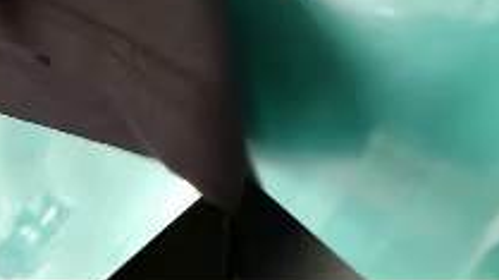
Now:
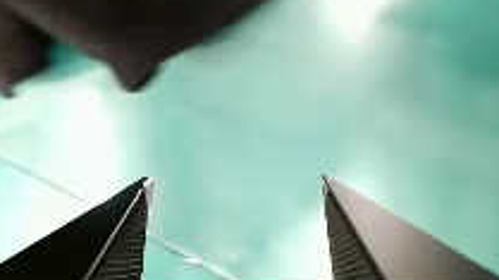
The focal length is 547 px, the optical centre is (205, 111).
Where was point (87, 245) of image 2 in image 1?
on the gripper
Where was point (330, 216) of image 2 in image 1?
on the gripper
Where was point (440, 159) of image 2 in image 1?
out of view
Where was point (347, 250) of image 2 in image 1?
on the gripper
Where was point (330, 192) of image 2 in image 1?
on the gripper
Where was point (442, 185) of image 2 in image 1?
out of view
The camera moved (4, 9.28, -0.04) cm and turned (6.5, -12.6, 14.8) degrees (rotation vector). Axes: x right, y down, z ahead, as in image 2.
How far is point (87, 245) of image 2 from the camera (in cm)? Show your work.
Same point in image 1: it moves with the camera, so can't triangulate
Estimated depth ≈ 11.9 cm
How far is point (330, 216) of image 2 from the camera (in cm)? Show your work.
Same point in image 1: it moves with the camera, so can't triangulate
Estimated depth ≈ 15.2 cm
